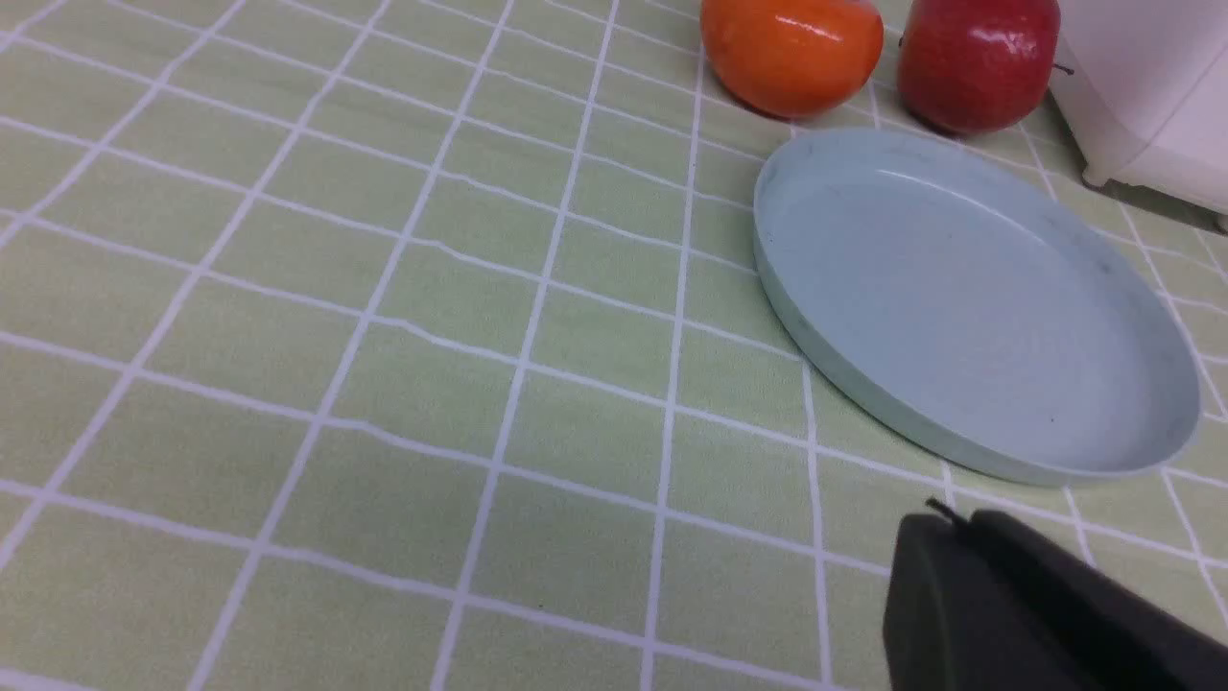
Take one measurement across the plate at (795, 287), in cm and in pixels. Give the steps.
Physical size ≈ 18.4 cm
Edge pixels: (757, 179), (1183, 446)
Apparent size = √((1183 − 757)² + (446 − 179)²) = 503 px
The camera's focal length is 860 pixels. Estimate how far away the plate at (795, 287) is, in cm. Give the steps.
Distance from the camera = focal length × physical size / apparent size = 860 × 18.4 / 503 = 31.5 cm
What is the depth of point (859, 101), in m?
0.455
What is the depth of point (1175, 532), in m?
0.304
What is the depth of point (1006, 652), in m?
0.086
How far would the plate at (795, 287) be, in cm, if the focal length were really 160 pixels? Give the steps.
Distance from the camera = focal length × physical size / apparent size = 160 × 18.4 / 503 = 5.9 cm
